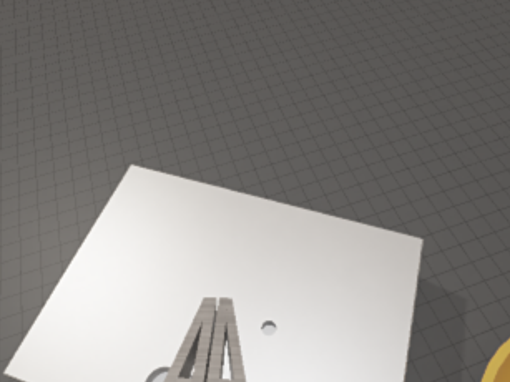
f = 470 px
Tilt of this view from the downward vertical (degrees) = 34
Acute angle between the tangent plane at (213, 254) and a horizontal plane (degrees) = 0
